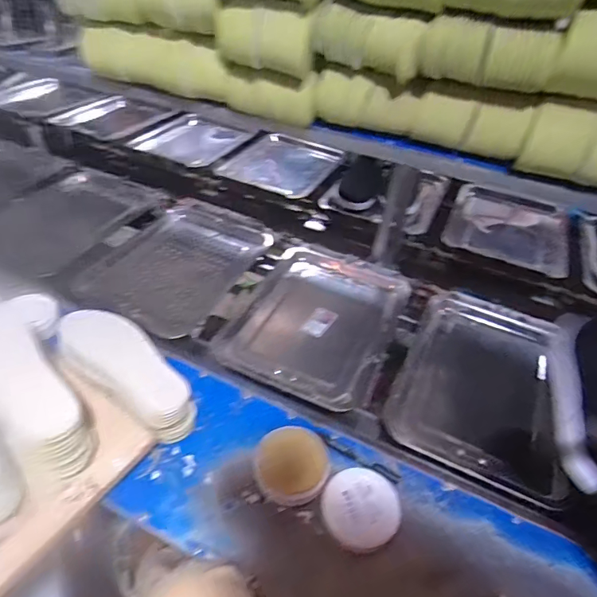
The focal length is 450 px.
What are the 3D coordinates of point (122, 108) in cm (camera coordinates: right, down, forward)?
(-62.7, -67.8, 159.7)

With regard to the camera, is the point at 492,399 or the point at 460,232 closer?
the point at 492,399

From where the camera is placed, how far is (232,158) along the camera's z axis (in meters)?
1.36

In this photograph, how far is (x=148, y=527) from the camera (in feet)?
1.91

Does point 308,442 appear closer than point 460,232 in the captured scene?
Yes

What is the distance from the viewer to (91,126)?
149.8cm

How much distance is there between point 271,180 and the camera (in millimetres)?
1256

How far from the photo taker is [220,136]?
4.974 ft

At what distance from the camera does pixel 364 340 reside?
82.2cm

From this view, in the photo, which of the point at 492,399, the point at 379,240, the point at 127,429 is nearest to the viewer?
the point at 127,429

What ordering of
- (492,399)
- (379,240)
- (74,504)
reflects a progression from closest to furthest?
(74,504)
(492,399)
(379,240)

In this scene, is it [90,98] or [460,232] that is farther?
[90,98]

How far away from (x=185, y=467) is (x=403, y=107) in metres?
0.58

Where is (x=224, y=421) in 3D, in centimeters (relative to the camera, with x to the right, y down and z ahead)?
(-11.7, 19.3, 70.3)

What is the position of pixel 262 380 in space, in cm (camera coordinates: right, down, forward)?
(-5.7, 12.8, 70.1)

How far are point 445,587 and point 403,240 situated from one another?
2.305 feet

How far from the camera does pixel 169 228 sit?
1.02 meters

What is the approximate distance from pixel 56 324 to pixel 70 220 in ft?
1.69

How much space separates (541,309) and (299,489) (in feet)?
2.46

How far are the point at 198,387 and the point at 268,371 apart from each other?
0.449 ft

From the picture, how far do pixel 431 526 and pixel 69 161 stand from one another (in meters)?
1.18

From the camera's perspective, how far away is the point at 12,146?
1.24 m

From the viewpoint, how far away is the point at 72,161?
3.910ft
